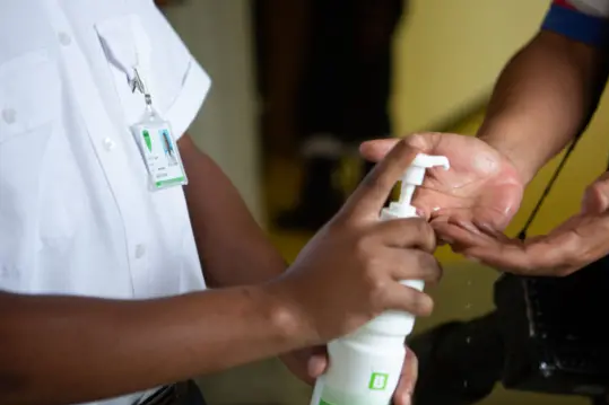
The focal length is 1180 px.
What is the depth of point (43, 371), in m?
0.919
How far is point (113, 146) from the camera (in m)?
1.070
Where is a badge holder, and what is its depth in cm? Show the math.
Location: (157, 144)
Opposite edges: (135, 70), (171, 186)
Apparent size = √((171 − 135)² + (186 − 70)²) = 121 px
Actual size ≈ 11.6 cm
Distance from the camera = focal length × actual size / apparent size = 1180 × 11.6 / 121 = 113.1 cm
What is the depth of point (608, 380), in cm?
127.4
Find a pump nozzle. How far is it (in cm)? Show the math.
Location: (414, 182)
Opposite edges: (393, 216), (433, 156)
Apparent size = √((433 − 393)² + (216 − 156)²) = 72 px
Actual size ≈ 6.1 cm
Distance from the camera = focal length × actual size / apparent size = 1180 × 6.1 / 72 = 100.0 cm
